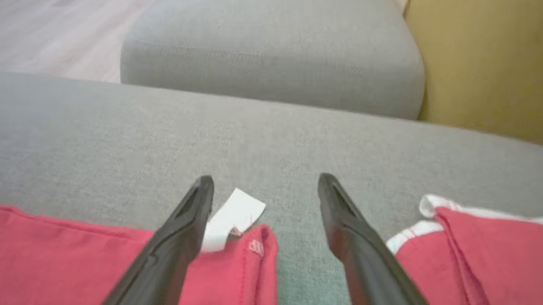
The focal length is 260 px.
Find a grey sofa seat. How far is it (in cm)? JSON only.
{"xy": [276, 28], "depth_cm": 43.9}
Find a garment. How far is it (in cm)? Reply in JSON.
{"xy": [23, 270], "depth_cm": 14.2}
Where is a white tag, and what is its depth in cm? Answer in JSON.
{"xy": [241, 209], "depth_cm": 17.9}
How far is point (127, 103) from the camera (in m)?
0.272
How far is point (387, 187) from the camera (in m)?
0.205
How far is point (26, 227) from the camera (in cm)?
15.8
